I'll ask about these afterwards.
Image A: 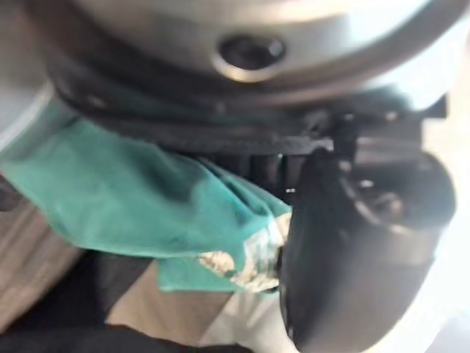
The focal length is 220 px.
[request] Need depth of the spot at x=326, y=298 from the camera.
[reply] 2.1 inches.
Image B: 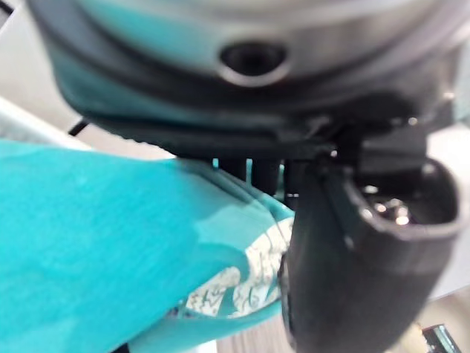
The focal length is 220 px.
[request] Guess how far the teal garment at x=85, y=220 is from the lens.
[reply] 3.3 inches.
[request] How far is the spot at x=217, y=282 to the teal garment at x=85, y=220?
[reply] 2.2 inches.
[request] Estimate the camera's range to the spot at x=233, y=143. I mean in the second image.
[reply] 2.5 inches.
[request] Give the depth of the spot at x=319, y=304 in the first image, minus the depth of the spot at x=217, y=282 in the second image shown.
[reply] -1.3 inches.
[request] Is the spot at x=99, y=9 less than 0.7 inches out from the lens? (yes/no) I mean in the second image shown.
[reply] No.
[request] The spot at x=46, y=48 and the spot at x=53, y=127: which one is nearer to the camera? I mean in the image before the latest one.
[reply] The spot at x=46, y=48.
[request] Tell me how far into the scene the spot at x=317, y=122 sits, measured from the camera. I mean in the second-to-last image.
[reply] 1.9 inches.
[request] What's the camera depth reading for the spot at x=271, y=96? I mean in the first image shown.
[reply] 1.8 inches.
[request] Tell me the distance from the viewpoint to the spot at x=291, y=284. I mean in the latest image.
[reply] 2.7 inches.
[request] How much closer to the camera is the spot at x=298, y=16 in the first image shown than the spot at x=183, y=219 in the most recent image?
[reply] 2.0 inches.
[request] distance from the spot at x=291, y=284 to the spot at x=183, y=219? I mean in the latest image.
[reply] 1.8 inches.
